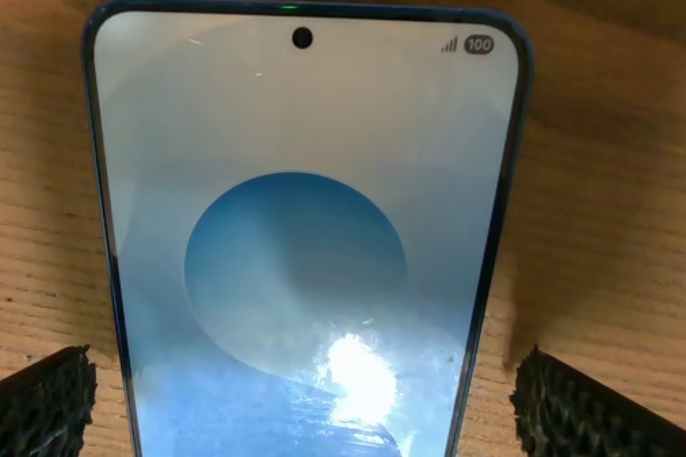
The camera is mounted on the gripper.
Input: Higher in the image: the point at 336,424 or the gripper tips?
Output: the gripper tips
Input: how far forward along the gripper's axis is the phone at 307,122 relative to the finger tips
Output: about 0.5 cm
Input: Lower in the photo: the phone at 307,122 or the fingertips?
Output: the fingertips
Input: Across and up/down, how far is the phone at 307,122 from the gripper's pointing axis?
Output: 0.1 cm right, 5.4 cm up
